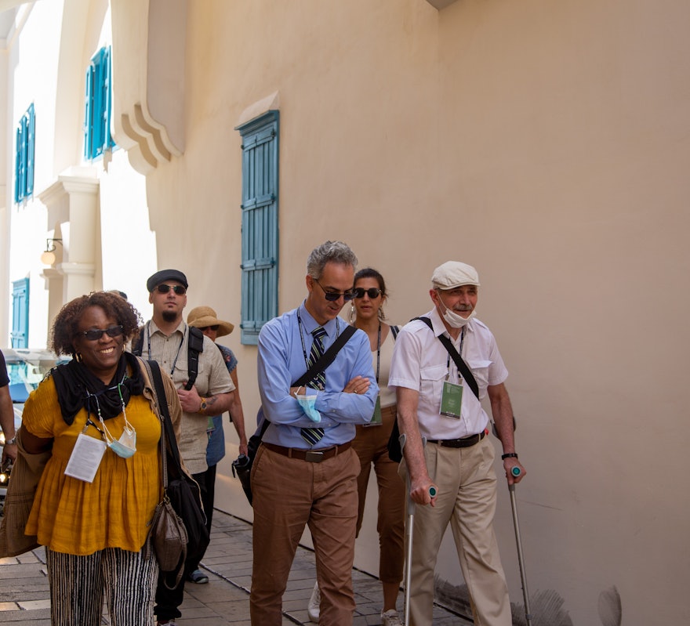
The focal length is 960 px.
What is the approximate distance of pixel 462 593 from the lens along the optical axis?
224 inches

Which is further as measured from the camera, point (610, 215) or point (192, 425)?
point (192, 425)

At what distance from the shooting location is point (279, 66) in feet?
27.6

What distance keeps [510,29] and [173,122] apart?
235 inches

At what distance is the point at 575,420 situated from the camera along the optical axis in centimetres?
489

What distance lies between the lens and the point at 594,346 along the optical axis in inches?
188

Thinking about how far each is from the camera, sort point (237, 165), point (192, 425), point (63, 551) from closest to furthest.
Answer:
point (63, 551), point (192, 425), point (237, 165)

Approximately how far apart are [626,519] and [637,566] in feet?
0.73

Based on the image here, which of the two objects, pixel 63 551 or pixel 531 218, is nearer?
pixel 63 551

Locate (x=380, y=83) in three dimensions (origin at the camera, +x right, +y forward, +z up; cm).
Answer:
(25, 672, 161)

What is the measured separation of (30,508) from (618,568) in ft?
8.93

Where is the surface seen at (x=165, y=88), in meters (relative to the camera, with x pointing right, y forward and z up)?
(-1.98, 10.59, 2.48)

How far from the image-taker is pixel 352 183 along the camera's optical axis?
7.09m

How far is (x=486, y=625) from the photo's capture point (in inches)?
172

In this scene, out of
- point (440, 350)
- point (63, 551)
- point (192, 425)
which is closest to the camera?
point (63, 551)

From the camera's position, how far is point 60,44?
629 inches

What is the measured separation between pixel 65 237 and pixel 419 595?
1185 cm

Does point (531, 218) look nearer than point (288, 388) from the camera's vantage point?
No

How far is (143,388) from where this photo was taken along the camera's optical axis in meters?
3.82

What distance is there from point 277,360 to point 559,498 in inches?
71.9

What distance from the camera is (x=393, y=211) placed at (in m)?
6.53

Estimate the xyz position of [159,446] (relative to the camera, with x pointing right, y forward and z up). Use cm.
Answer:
(-74, 385, -54)

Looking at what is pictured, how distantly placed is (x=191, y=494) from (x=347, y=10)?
4570 millimetres
